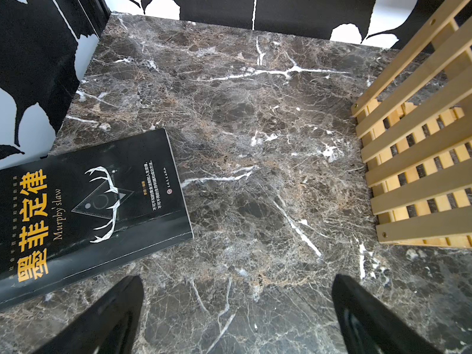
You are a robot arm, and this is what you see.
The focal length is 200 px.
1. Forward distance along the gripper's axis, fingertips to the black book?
5.0 in.
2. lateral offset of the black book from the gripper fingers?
6.9 in to the left.
